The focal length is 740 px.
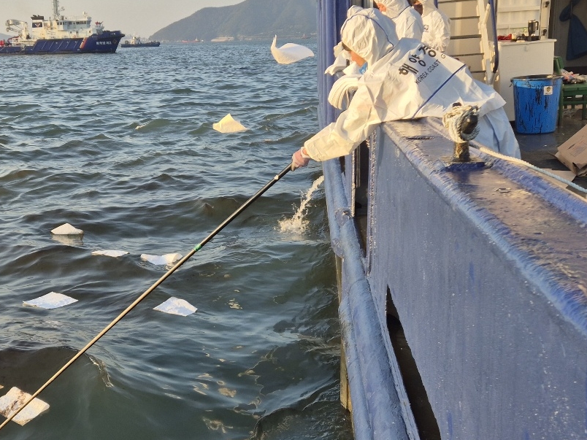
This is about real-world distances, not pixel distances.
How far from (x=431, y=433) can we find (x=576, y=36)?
10.1 m

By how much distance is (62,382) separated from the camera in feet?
16.0

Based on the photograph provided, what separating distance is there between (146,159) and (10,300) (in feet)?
24.0

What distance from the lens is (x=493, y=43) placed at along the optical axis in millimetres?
7765

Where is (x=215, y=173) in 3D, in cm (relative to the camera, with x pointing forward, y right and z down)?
(1221, -130, -77)

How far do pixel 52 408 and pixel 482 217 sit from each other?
3.59 meters

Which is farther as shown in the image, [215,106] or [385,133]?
[215,106]

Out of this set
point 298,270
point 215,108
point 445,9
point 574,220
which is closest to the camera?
point 574,220

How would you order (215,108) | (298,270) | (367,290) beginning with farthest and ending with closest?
(215,108) → (298,270) → (367,290)

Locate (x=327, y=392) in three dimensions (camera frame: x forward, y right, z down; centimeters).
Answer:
(502, 22, 116)

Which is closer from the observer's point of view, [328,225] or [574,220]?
[574,220]

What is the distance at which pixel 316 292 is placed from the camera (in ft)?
22.5

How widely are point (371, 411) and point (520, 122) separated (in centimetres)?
504

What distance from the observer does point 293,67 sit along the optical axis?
181ft

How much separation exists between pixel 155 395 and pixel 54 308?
1.83 meters

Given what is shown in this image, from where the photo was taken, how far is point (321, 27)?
11788 mm

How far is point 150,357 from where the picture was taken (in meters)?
5.45

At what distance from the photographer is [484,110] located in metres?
4.00

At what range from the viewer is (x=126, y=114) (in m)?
20.9

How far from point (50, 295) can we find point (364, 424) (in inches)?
151

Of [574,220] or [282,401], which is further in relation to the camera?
[282,401]

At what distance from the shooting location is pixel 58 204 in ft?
32.3

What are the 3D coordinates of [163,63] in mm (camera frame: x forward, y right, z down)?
(68823, -12210, -14705)
